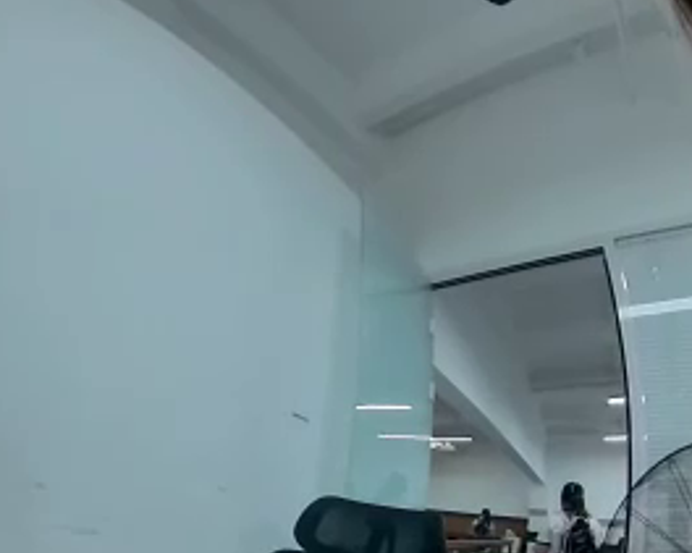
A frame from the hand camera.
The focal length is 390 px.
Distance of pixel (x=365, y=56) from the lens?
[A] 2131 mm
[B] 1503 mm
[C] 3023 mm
C

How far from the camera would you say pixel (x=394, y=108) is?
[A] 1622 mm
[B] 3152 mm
B

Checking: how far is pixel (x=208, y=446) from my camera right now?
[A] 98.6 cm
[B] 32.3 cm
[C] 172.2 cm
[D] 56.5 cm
A

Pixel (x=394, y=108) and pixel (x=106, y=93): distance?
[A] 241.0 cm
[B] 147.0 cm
A

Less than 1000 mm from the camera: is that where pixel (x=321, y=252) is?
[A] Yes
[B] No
B

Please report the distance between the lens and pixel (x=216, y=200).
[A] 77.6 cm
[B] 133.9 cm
B

